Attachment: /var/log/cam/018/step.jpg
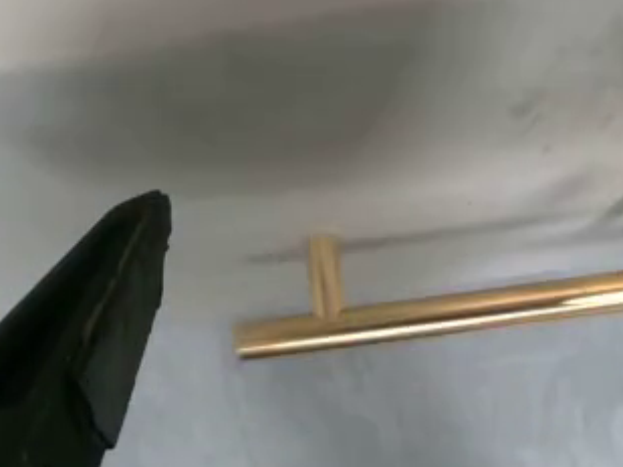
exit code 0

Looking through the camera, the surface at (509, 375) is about 53.8 centimeters away.
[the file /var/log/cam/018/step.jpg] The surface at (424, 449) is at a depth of 54.4 centimeters.
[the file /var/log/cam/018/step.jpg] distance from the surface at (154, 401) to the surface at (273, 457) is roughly 11.7 centimeters
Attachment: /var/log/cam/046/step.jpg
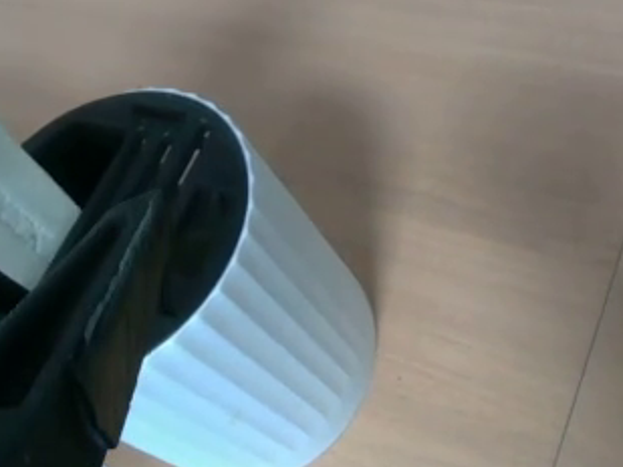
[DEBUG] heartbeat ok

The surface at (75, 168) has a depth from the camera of 30.5 centimeters.
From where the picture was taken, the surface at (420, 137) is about 48.0 centimeters away.
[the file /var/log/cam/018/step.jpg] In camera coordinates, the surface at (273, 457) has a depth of 56.9 centimeters.
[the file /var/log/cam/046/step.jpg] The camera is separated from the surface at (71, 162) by 30.4 centimeters.
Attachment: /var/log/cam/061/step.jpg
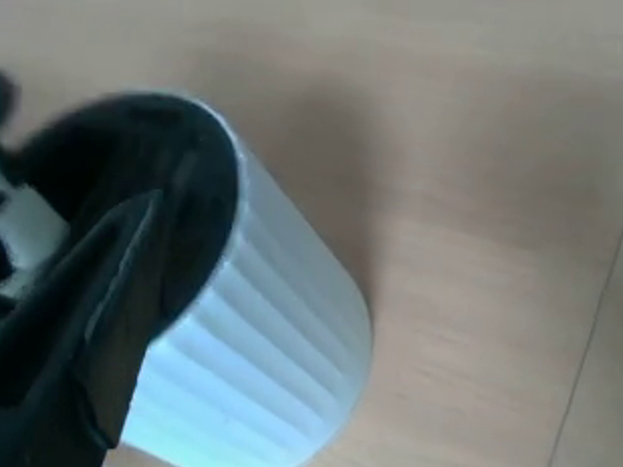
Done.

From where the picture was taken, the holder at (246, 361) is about 28.5 centimeters away.
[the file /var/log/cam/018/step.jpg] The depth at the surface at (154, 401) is 59.8 centimeters.
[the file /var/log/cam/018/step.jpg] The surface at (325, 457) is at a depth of 56.0 centimeters.
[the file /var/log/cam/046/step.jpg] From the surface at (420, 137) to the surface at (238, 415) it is 25.9 centimeters.
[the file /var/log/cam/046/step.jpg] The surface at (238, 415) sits 30.5 centimeters from the camera.
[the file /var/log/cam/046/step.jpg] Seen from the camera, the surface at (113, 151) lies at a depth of 29.8 centimeters.
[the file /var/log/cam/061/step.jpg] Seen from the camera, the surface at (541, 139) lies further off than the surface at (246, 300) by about 18.2 centimeters.
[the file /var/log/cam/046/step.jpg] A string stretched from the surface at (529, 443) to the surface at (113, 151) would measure 26.5 centimeters.
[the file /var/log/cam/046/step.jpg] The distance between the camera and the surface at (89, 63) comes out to 64.2 centimeters.
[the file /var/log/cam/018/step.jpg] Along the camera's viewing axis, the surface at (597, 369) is 52.5 centimeters out.
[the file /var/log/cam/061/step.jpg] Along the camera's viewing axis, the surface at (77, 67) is 64.9 centimeters out.
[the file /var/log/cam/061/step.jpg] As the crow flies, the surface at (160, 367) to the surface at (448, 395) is 19.9 centimeters.
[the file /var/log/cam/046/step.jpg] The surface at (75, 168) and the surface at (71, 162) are 0.3 centimeters apart.
